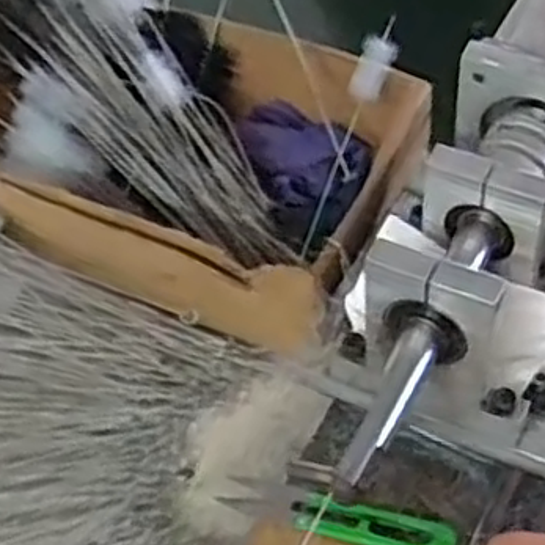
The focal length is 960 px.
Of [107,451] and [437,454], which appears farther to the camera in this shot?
[107,451]

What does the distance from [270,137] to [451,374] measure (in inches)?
10.93

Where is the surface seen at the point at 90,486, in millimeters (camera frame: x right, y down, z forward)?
(-96, 115, 534)

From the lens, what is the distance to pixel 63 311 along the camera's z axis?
1.916 feet

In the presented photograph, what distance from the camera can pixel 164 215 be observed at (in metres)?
0.61

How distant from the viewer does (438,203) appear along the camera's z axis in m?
0.47

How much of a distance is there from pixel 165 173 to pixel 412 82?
0.544 ft

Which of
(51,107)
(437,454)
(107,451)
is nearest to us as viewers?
(437,454)

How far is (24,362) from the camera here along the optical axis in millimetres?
569

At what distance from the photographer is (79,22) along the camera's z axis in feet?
2.12

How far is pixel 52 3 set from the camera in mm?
644

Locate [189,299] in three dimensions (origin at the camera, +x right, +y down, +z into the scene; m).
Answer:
(-0.047, 0.016, 0.584)

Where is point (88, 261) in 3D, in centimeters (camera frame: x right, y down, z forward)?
(-10.8, -0.6, 60.8)

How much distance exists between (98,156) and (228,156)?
3.26 inches

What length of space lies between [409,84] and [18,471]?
33.1 centimetres

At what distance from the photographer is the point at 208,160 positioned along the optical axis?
0.63m

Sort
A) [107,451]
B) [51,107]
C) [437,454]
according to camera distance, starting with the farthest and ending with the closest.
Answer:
[51,107] → [107,451] → [437,454]

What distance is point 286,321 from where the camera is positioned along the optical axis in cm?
55.0

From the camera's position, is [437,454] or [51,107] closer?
[437,454]

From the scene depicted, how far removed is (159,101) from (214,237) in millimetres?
100

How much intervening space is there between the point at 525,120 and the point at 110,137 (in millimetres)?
264

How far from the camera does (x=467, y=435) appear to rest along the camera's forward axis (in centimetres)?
47.0
